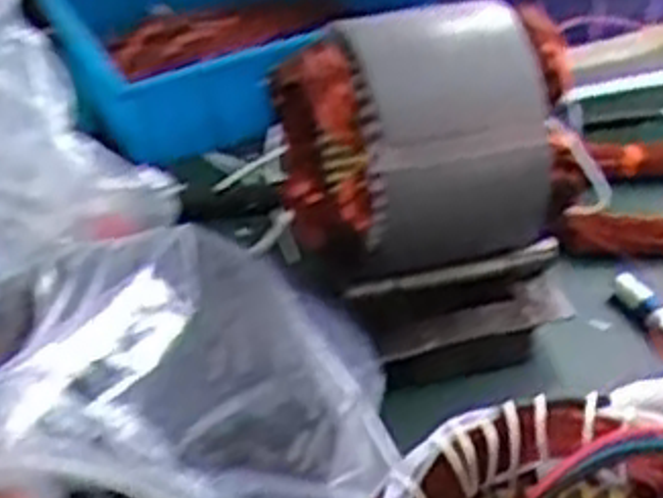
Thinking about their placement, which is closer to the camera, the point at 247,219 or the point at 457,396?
the point at 457,396

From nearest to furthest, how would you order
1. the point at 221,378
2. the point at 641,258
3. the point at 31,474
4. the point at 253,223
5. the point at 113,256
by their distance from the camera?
the point at 31,474, the point at 221,378, the point at 113,256, the point at 641,258, the point at 253,223

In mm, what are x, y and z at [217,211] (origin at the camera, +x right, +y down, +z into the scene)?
(-96, -32, 1028)

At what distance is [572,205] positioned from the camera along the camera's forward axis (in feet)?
2.706

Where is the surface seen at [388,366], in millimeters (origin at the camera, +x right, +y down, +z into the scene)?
(37, 77, 802)

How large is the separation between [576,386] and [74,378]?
1.209 feet

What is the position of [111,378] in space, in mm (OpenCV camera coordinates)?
(-119, 70, 659)

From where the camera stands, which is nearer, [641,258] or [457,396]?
[457,396]

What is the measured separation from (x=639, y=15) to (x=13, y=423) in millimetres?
788

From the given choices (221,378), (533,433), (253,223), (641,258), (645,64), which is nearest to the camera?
(533,433)

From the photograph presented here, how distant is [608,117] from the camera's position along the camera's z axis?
3.542 feet

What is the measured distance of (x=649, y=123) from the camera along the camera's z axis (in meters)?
1.104

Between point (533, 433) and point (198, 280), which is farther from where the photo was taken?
point (198, 280)

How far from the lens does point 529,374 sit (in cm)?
83.0

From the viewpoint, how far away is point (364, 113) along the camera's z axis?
2.493 feet

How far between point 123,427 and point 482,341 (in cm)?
28.5

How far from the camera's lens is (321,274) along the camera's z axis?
0.859 m

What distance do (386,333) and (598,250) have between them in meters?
0.199

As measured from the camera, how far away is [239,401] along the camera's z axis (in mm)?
663

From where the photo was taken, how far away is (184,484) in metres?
0.605

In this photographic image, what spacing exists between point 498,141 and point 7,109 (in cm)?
33.5

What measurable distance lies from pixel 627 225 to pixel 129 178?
1.216ft

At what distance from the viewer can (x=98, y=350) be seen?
676 mm
